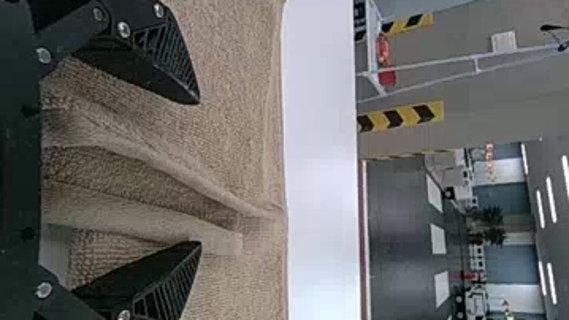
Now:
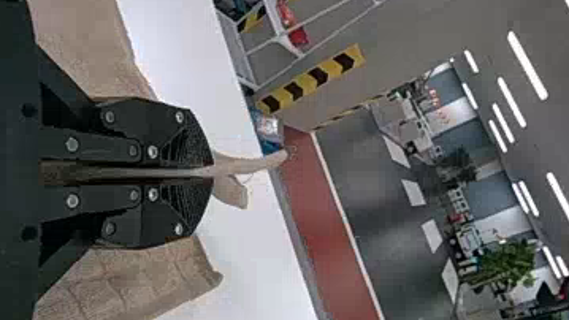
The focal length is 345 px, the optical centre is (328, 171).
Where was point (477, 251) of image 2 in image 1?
[481, 318]
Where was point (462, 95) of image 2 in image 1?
[516, 156]
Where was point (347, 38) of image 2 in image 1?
[434, 93]
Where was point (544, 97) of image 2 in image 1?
out of view
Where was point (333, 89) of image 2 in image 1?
[403, 134]
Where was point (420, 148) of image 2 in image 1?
[459, 196]
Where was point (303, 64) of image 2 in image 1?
[383, 102]
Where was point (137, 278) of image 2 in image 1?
out of view
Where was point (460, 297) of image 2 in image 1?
out of view
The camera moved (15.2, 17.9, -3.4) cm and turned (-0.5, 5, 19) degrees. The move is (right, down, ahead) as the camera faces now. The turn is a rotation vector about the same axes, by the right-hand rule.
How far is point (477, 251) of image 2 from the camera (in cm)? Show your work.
Same point in image 1: (481, 318)
Lens distortion: small
With the camera's turn undone = (481, 318) rotated by (0.5, -5, -19) degrees = (483, 258)
Shift in y = 258 − 251 = 7 px, too small to triangulate
Depth by eye ≈ 863.4 cm
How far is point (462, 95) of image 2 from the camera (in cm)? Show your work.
Same point in image 1: (516, 156)
Lens distortion: small
With the camera's turn undone = (516, 156) rotated by (0.5, -5, -19) degrees = (465, 101)
Shift in y = 101 − 95 = 6 px, too small to triangulate
Depth by eye ≈ 1224.1 cm
